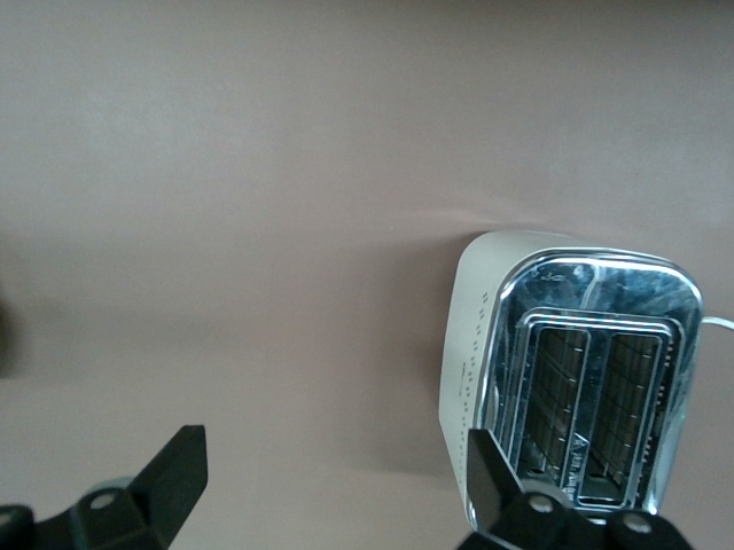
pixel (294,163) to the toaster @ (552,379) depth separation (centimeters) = 10.5
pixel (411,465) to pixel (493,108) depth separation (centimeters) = 7.7
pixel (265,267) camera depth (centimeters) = 48.7
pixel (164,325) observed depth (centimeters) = 50.1
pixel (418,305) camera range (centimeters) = 49.4
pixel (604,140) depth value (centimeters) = 45.9
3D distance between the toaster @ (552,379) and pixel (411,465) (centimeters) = 24.3
